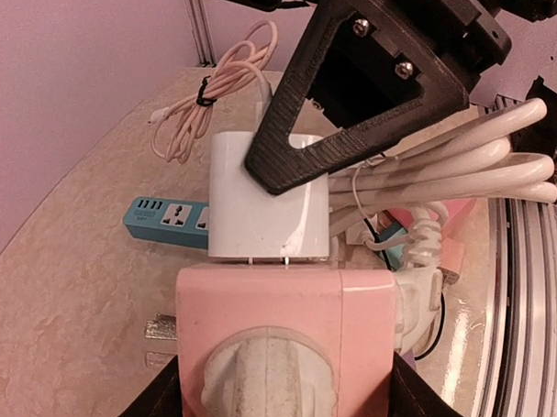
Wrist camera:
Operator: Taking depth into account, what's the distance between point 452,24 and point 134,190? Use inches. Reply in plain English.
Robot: They're about 19.0 inches apart.
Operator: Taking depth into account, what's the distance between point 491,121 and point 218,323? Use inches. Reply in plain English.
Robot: They're about 4.4 inches apart.
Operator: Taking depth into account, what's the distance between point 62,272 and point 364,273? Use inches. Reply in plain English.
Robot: They're about 17.8 inches apart.
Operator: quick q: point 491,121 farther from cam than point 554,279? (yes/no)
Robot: No
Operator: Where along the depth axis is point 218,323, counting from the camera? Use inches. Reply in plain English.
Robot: I'd estimate 3.1 inches.
